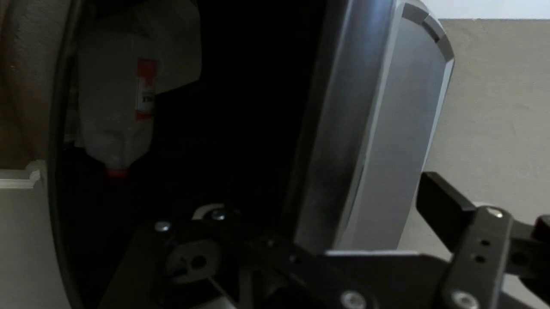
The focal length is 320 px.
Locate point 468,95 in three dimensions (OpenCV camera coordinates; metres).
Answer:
(0.343, -0.107, 0.564)

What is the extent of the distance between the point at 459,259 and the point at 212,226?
0.247 feet

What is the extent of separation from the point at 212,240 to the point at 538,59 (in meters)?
0.619

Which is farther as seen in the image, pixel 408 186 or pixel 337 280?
pixel 408 186

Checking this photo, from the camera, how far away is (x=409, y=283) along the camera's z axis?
0.085 m

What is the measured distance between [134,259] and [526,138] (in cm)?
60.9

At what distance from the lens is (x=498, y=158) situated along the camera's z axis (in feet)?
1.734

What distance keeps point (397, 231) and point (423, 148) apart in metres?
0.146

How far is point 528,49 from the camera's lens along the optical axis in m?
0.513

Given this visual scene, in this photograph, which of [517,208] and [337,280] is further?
[517,208]

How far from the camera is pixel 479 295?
2.75 inches

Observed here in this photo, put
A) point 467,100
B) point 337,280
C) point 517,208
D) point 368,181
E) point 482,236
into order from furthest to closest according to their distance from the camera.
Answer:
point 467,100 → point 517,208 → point 368,181 → point 482,236 → point 337,280

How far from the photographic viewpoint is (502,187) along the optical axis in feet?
1.713

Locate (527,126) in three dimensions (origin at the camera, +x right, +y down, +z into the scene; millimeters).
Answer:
(403, -47, 507)

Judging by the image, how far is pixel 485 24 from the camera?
0.555 metres

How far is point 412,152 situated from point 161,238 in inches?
18.59

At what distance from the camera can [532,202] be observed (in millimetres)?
494

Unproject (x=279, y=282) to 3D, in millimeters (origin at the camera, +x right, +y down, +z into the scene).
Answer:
(1, 33, 81)

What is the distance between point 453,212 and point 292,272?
85 millimetres

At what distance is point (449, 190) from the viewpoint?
0.136 metres

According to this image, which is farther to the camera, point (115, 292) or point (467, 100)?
point (467, 100)

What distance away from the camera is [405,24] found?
0.405 meters

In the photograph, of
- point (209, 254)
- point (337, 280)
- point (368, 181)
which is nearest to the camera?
point (337, 280)
